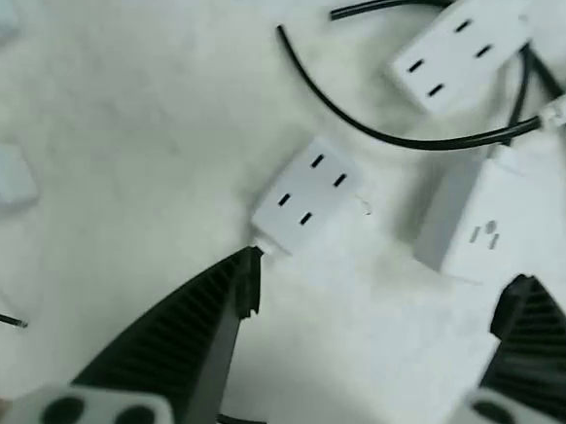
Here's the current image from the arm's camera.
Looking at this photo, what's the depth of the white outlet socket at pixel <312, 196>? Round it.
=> 19 centimetres
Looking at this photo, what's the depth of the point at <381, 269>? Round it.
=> 21 centimetres
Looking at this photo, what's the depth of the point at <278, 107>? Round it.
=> 20 centimetres
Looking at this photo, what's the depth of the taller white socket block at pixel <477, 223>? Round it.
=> 17 centimetres
